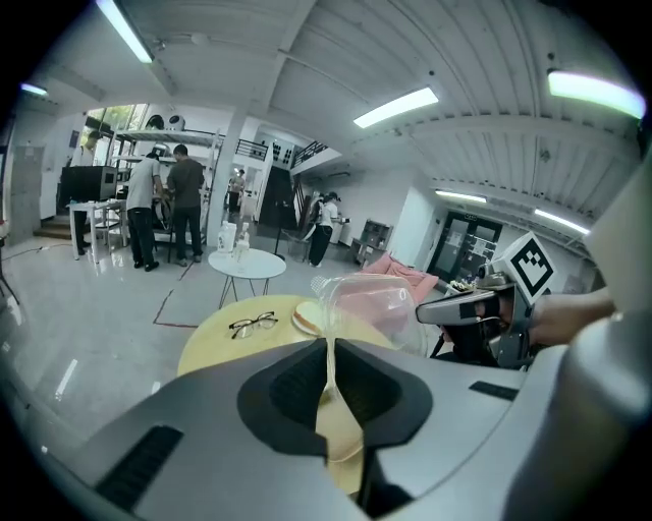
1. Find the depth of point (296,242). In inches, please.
133.2
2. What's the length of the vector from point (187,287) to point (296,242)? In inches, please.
91.7
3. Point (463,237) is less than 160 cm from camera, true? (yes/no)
no
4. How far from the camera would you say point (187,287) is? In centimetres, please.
133.2
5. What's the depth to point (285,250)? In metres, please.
3.292
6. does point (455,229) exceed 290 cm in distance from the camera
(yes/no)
yes
